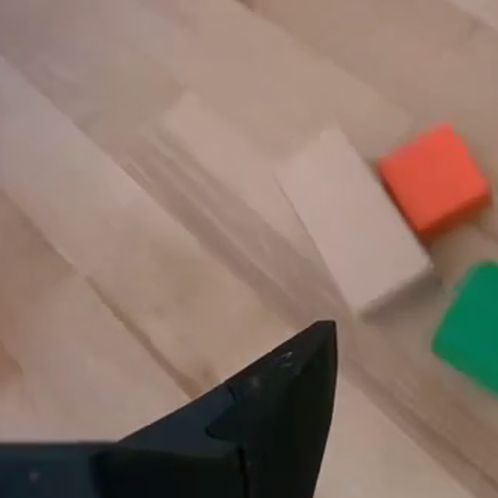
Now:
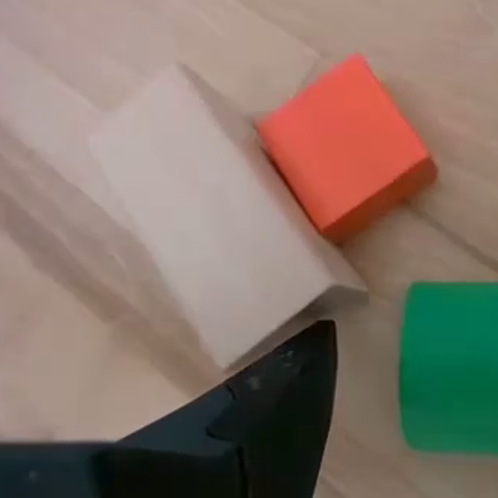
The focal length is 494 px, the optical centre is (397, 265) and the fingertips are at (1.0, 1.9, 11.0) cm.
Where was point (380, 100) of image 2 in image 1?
[459, 154]
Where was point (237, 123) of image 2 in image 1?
[368, 164]
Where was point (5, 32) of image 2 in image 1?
[196, 94]
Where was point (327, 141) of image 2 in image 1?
[424, 178]
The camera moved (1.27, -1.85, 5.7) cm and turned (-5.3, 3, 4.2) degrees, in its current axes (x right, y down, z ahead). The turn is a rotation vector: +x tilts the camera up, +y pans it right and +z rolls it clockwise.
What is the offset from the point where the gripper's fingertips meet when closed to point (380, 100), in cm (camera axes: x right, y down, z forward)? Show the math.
Same point in image 1: (459, 154)
Lens distortion: small
With the camera's turn undone = (459, 154) rotated by (5.3, -3, -4.2) degrees = (424, 102)
Disparity in x = 424 - 380 = 44 px
Pixels from centre = 424 - 397 = 27 px
Depth = (focal length * move right - pixels from centre * move ahead) / disparity = (494 * 1.27 - 27 * 5.7) / 44 = (627.38 - 153.9) / 44 = 473.48 / 44 = 10.8 cm
Right of the camera = (x - centre x) * depth / focal length = (380 - 397) * 10.8 / 494 = -0.4 cm
Down from the camera = (y - centre y) * depth / focal length = (100 - 265) * 10.8 / 494 = -3.6 cm
From the fingertips = (right, down, depth) - fingertips = (-0.4, -3.6, 10.8) - (1.0, 1.9, 11.0) = (-1.4, -5.5, -0.2) cm
Would closing now pinch that exact spot? no
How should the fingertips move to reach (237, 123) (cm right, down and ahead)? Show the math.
Same point in image 1: (368, 164)
Lens distortion: small
With the camera's turn undone = (368, 164) rotated by (5.3, -3, -4.2) degrees = (332, 118)
Disparity in x = 332 - 237 = 95 px
Pixels from centre = 332 - 397 = -65 px
Depth = (focal length * move right - pixels from centre * move ahead) / disparity = (494 * 1.27 - (-65) * 5.7) / 95 = (627.38 - (-370.5)) / 95 = 997.88 / 95 = 10.5 cm
Right of the camera = (x - centre x) * depth / focal length = (237 - 397) * 10.5 / 494 = -3.4 cm
Down from the camera = (y - centre y) * depth / focal length = (123 - 265) * 10.5 / 494 = -3.0 cm
From the fingertips = (right, down, depth) - fingertips = (-3.4, -3.0, 10.5) - (1.0, 1.9, 11.0) = (-4.4, -4.9, -0.5) cm
Would closing now pinch that exact spot? no
